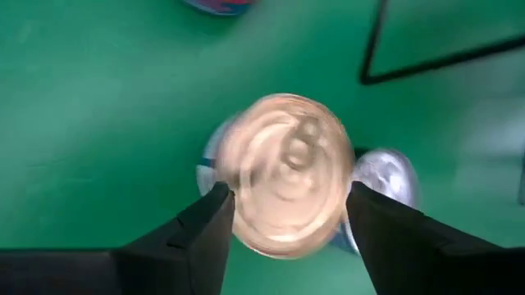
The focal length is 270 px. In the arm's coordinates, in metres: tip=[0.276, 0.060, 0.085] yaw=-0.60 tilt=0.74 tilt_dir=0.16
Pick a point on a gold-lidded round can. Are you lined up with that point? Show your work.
Gold-lidded round can: at (287, 184)
Where the gripper would land, going straight down: (261, 195)
Error right in the picture ≈ 0.014 m
Error up in the picture ≈ 0.004 m
Picture right, in the arm's axes = (cos(yaw), sin(yaw)) = (cos(-0.60), sin(-0.60)) = (0.825, -0.565)
Picture up, in the arm's axes = (-sin(yaw), cos(yaw)) = (0.565, 0.825)
Move = error right × picture right + error up × picture up = 0.014 × (0.825, -0.565) + 0.004 × (0.565, 0.825) = (0.014, -0.005) m
Target = tip + move = (0.276, 0.060) + (0.014, -0.005) = (0.290, 0.055) m
Distance to move = √(0.014² + (-0.005)²) = 0.015 m
Lined up (within 0.02 m)? 0.015 < 0.02, so yes
